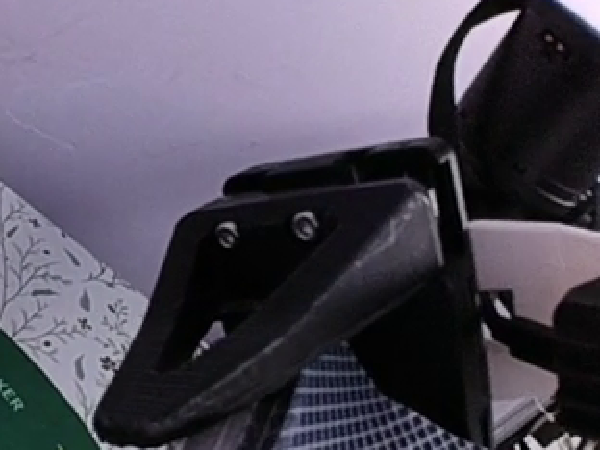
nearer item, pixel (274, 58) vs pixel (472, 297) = pixel (472, 297)
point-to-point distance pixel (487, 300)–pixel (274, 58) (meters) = 0.534
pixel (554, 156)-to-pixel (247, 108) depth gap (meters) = 0.473
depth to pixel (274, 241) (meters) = 0.146
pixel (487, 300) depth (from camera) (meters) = 0.166
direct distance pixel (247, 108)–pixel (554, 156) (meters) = 0.502
